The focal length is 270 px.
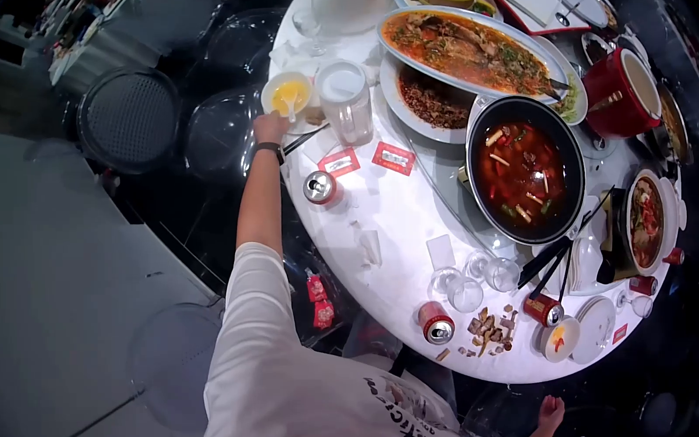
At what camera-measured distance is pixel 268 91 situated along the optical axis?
571 millimetres

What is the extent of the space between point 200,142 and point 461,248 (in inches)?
46.36

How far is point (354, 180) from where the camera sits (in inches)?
23.41

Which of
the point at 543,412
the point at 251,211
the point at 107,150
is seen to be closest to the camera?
the point at 251,211

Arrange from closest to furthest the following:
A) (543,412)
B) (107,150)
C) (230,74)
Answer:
(543,412) < (107,150) < (230,74)

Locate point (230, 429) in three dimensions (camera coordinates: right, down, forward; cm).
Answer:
(-9.2, 16.3, 14.5)

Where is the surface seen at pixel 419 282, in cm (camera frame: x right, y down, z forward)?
(15.8, 14.3, 58.0)

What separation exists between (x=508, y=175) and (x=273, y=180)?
1.408 feet

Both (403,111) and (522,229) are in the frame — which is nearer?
(522,229)

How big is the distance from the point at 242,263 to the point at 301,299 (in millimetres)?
842

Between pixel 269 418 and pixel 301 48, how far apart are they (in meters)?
0.766

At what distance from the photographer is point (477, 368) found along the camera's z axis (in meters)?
0.560

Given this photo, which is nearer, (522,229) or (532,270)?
(522,229)

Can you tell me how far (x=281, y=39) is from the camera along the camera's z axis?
625 millimetres

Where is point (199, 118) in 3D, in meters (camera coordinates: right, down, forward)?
(-0.669, -0.456, 1.013)

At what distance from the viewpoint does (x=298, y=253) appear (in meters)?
1.047

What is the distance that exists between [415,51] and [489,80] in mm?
162

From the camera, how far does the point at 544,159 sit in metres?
0.417

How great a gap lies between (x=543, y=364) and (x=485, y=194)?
573 mm

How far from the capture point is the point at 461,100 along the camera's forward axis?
0.519m

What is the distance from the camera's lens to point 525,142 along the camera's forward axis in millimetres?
425

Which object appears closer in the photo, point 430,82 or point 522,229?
point 522,229

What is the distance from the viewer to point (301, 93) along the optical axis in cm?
58.5
